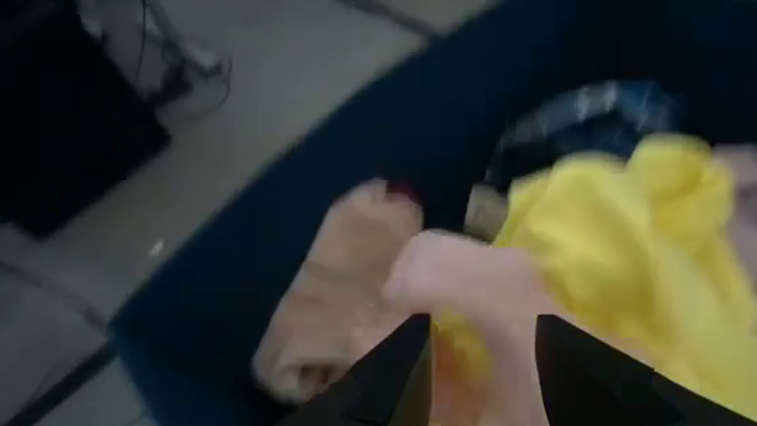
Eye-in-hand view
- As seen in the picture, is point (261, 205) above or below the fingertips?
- above
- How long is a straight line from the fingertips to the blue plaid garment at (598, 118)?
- 24.6 cm
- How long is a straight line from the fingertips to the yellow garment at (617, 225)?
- 13.6 cm
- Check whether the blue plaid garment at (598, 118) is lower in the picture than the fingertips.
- no
